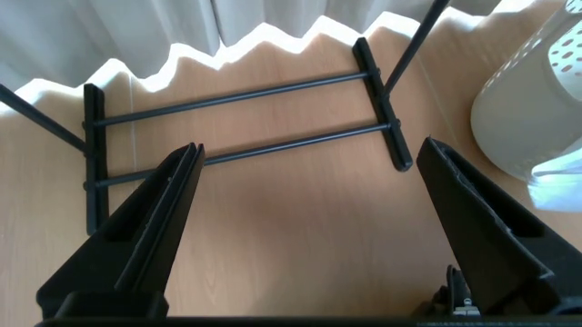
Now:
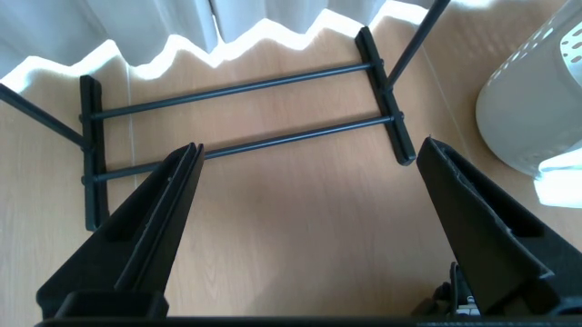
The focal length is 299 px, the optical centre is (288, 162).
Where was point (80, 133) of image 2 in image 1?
[83, 139]
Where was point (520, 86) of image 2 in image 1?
[512, 94]
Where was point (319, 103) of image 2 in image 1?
[318, 110]
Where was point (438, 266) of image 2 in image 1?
[434, 272]
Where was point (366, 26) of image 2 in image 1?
[362, 37]
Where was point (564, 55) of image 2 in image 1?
[553, 65]
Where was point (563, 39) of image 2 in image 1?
[551, 49]
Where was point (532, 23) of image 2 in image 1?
[523, 34]
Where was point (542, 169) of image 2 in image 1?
[535, 173]
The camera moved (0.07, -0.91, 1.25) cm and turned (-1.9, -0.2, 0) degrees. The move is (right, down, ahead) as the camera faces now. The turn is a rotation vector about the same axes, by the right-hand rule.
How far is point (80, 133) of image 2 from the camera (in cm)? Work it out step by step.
In image 1: (83, 139)
Lens distortion: small
Corrected for the turn = (83, 139) rotated by (1.9, 0.2, 0) degrees = (84, 129)
Shift in x = 84 − 80 = 4 px, too small to triangulate
Depth by eye ≈ 75.9 cm
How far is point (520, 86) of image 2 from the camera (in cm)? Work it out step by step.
In image 1: (512, 94)
Lens distortion: small
Corrected for the turn = (512, 94) rotated by (1.9, 0.2, 0) degrees = (515, 83)
Shift in x = 515 − 520 = -5 px, too small to triangulate
Depth by eye ≈ 60.7 cm
